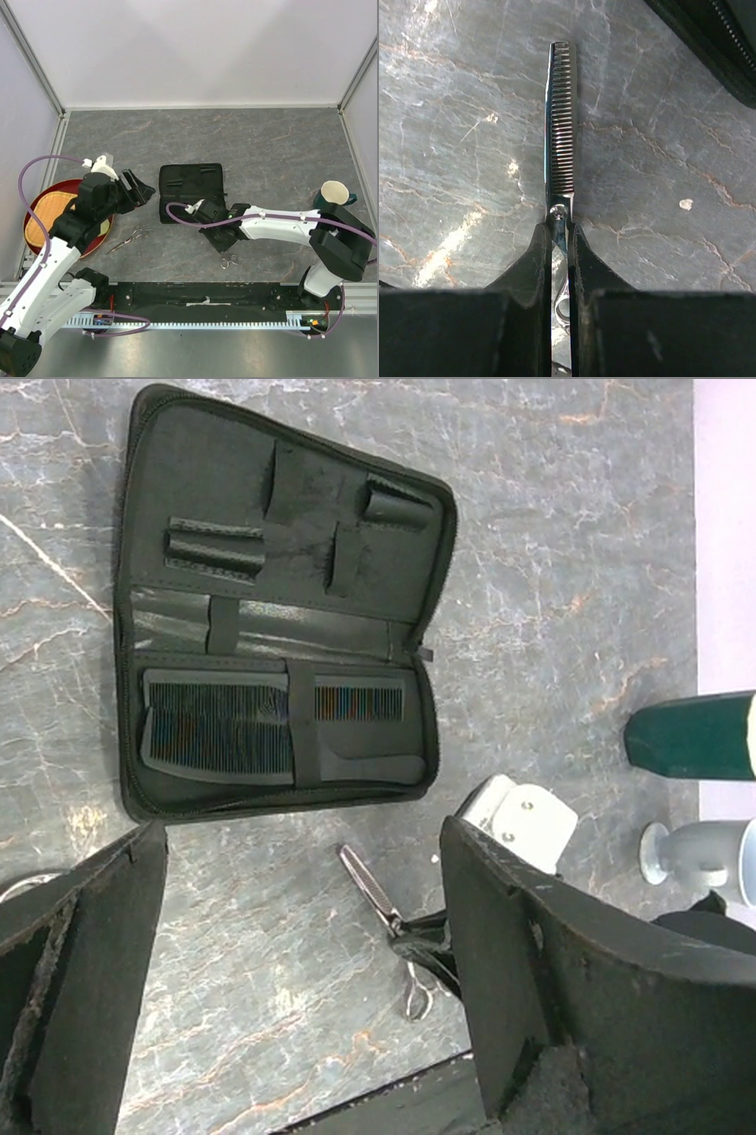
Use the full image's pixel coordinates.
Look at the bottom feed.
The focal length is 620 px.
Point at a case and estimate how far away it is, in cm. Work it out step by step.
Location: (271, 521)
Opposite edges: (264, 813), (295, 430)
Size in the image = √((295 - 264)² + (813 - 430)²) = 384 px
Physical size ≈ 20.8 cm
Depth = focal length · physical size / size in the image = 620 · 20.8 / 384 = 33.6 cm
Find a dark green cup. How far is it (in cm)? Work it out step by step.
Location: (701, 734)
Opposite edges: (702, 696), (702, 779)
Size in the image = 779 - 696 = 83 px
Physical size ≈ 7.7 cm
Depth = focal length · physical size / size in the image = 620 · 7.7 / 83 = 57.5 cm
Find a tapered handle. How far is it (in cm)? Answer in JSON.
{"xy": [372, 767], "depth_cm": 39.8}
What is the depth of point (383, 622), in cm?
40.6
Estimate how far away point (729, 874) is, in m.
0.553
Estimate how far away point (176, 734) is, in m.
0.316
